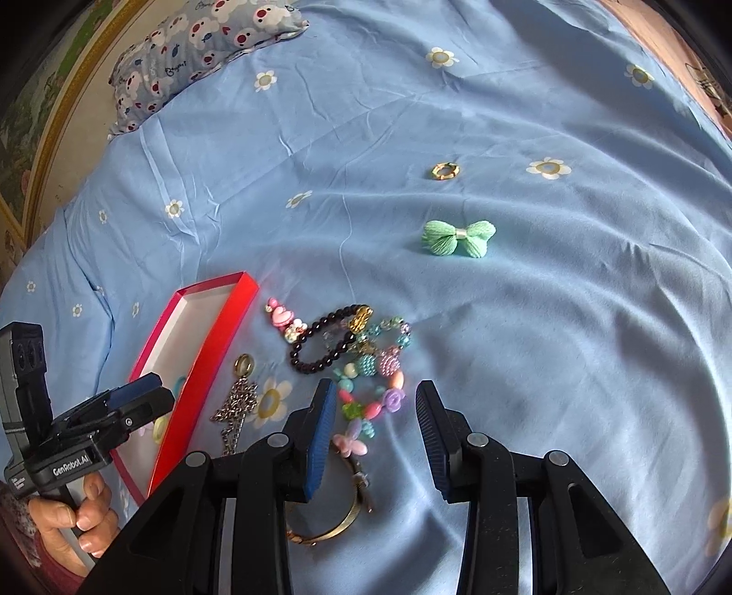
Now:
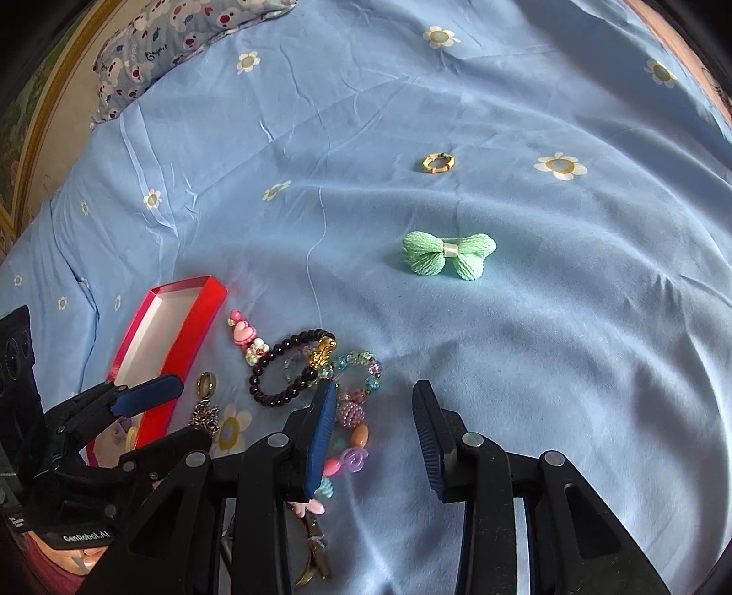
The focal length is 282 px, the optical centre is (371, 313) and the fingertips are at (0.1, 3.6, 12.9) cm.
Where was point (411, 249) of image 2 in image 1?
[430, 234]
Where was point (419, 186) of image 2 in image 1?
[430, 190]
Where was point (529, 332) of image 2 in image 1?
[525, 291]
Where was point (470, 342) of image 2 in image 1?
[480, 302]
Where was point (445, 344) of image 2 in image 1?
[461, 306]
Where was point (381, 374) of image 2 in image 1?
[410, 333]
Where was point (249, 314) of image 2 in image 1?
[285, 301]
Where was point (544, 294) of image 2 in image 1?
[536, 265]
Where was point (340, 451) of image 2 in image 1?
[380, 394]
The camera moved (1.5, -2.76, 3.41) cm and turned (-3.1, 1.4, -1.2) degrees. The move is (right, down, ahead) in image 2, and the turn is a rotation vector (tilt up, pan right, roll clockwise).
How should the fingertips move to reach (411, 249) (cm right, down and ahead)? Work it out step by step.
Same point in image 1: (430, 234)
Lens distortion: too large to triangulate
Depth by eye: about 13.9 cm
Right of the camera = (x - centre x) * depth / focal length = (411 - 371) * 13.9 / 282 = 2.0 cm
Down from the camera = (y - centre y) * depth / focal length = (249 - 313) * 13.9 / 282 = -3.2 cm
From the fingertips = (right, down, depth) - fingertips = (2.0, -3.2, 13.9) - (0.1, 3.6, 12.9) = (1.9, -6.8, 1.0) cm
Between the fingers? no
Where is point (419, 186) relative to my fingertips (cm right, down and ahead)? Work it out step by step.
Same point in image 1: (430, 190)
Lens distortion: too large to triangulate
Depth by eye: about 21.4 cm
Right of the camera: about 3.9 cm
Down from the camera: about -10.6 cm
From the fingertips = (right, down, depth) - fingertips = (3.9, -10.6, 21.4) - (0.1, 3.6, 12.9) = (3.8, -14.2, 8.5) cm
Between the fingers? no
